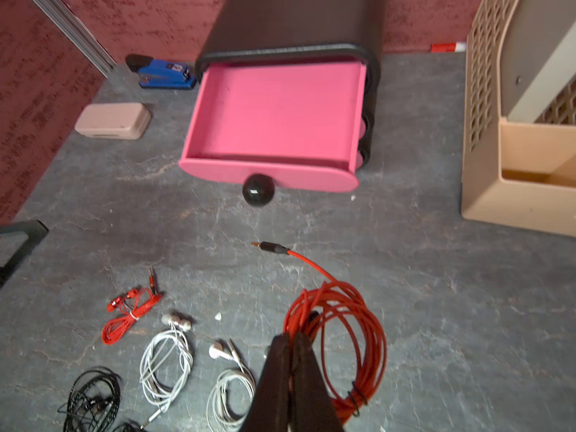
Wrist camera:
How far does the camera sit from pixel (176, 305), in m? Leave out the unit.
0.350
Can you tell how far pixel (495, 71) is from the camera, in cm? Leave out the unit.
27.4
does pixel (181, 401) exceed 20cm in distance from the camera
Yes
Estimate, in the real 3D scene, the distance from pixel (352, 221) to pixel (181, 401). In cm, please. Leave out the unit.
30.3
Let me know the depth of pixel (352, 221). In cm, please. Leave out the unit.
33.8
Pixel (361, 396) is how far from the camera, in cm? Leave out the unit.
11.1
